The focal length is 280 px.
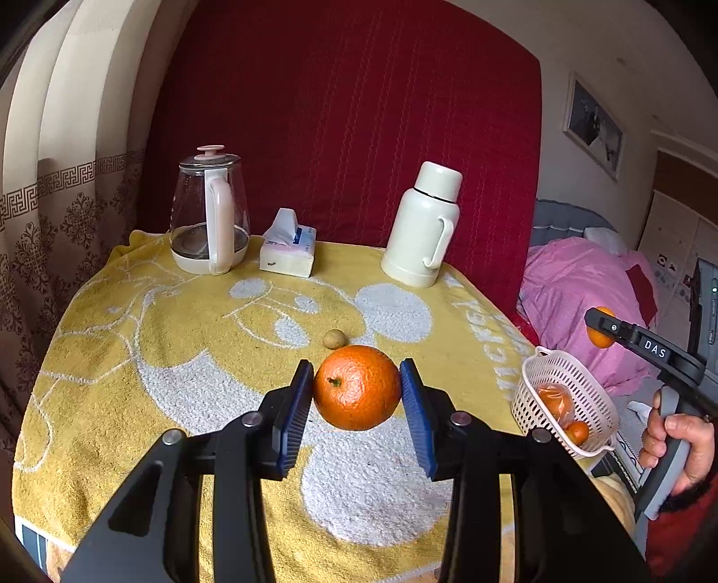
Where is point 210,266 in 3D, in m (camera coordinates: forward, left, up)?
(0.400, 0.235, 0.047)

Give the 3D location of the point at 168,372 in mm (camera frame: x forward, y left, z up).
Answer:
(244, 206, -85)

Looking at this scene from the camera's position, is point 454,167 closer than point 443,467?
No

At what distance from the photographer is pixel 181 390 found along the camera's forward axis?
9.20 inches

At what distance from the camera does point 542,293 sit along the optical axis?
120.5cm

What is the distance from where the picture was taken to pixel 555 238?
145.3 centimetres

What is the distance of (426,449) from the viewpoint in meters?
0.07

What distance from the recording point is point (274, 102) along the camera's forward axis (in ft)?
2.54

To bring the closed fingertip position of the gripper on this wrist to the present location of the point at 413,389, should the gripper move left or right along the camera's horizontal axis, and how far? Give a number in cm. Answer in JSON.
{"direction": "right", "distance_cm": 2.1}

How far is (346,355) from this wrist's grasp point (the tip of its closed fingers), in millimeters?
19

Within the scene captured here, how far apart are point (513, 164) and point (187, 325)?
4.555 feet

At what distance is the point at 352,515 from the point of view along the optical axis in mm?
174

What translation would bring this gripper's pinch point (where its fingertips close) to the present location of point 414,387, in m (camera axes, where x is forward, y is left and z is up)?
(-0.034, -0.022, 0.001)

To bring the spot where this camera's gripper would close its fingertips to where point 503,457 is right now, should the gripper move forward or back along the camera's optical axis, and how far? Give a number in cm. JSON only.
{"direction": "back", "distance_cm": 6.8}

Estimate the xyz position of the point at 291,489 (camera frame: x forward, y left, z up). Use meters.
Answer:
(0.187, 0.055, -0.163)

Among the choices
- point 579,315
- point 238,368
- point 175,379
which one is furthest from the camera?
point 579,315

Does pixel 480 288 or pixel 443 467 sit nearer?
pixel 443 467

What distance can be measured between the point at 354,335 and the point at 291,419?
0.989 ft

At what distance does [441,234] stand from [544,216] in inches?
56.02

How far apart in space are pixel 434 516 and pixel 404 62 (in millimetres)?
1309

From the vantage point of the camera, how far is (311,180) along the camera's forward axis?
910 millimetres

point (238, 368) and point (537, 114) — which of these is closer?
point (238, 368)

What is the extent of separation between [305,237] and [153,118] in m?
0.89

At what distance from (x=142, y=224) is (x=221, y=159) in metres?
0.77

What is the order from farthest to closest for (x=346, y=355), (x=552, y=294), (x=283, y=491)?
(x=552, y=294)
(x=283, y=491)
(x=346, y=355)

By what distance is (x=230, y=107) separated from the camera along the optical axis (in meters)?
0.74

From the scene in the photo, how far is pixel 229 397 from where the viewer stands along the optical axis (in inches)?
9.80
